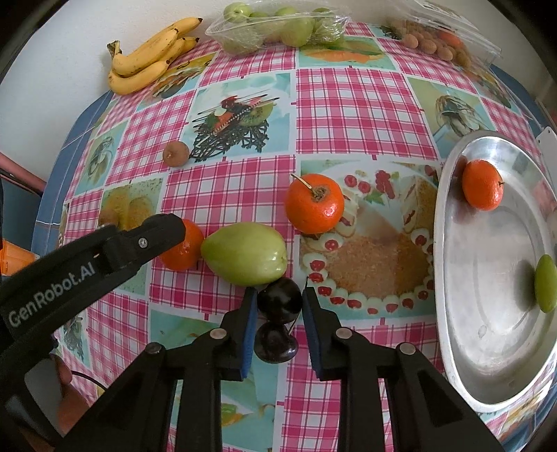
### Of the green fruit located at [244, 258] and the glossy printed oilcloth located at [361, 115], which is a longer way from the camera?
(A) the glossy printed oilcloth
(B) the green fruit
(A)

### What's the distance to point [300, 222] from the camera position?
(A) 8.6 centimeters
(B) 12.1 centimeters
(B)

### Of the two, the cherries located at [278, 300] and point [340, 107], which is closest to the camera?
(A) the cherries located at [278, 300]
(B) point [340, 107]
(A)

